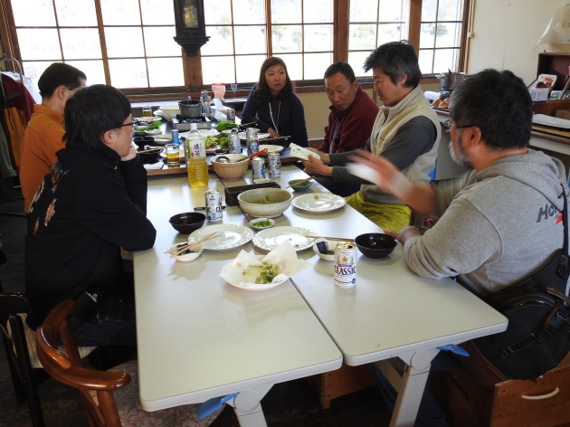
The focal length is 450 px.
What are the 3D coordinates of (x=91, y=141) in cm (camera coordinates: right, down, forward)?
(-65, -24, 151)

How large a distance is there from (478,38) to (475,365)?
5356 millimetres

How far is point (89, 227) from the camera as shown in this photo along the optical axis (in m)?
1.45

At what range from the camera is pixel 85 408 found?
1213 mm

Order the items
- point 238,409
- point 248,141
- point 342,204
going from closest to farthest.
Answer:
point 238,409, point 342,204, point 248,141

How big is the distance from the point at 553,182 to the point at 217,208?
1.15 metres

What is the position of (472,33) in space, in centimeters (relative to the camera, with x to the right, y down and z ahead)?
(237, -227, 566)

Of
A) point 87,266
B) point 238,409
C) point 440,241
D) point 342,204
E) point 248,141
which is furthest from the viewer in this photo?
point 248,141

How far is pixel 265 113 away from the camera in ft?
12.0

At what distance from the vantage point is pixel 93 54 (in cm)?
495

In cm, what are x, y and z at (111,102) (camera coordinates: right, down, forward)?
(-59, -38, 153)

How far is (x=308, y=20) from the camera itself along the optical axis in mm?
5367

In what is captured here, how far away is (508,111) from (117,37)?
4759 mm

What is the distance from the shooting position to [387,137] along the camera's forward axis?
221 centimetres

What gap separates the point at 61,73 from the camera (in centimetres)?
230

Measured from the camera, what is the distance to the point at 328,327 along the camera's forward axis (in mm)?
1112

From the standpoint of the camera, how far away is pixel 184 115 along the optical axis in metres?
3.68

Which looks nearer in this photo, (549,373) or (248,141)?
(549,373)

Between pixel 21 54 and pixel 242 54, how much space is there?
2.36m

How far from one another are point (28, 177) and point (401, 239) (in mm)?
1824

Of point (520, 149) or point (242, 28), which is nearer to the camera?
point (520, 149)

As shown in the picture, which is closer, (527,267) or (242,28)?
(527,267)

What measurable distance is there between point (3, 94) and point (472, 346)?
144 inches
